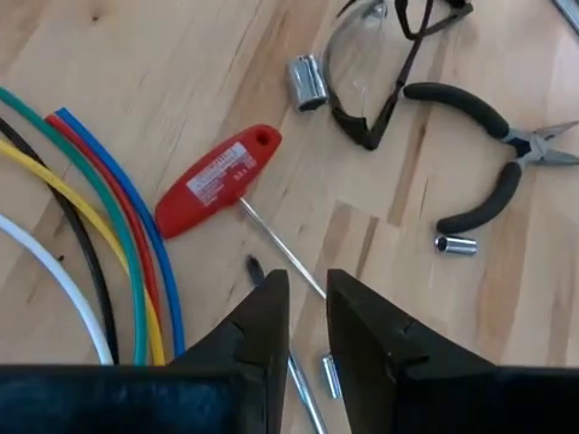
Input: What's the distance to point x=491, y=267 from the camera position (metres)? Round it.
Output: 0.25 metres
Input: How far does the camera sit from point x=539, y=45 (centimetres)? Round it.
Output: 30 centimetres
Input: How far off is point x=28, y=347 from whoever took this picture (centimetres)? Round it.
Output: 16 centimetres
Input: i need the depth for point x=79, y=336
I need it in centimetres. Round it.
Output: 17 centimetres
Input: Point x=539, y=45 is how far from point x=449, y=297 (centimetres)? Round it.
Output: 22 centimetres
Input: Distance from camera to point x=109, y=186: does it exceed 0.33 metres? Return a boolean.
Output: false
